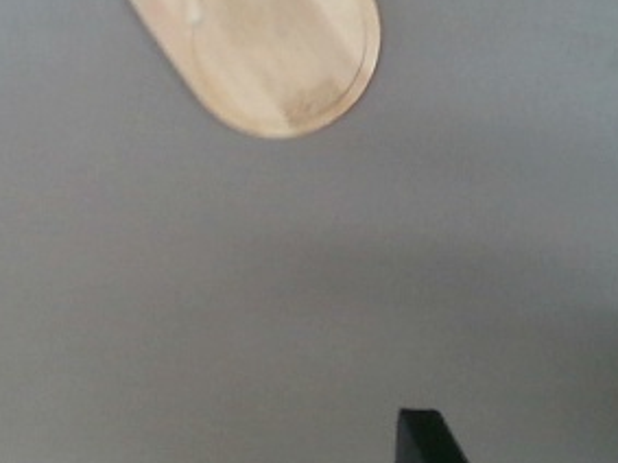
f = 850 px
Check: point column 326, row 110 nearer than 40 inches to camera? yes
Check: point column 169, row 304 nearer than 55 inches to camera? yes
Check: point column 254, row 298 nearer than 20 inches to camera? no
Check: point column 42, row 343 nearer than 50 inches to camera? yes
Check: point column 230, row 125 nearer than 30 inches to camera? yes
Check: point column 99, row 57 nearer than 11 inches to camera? no
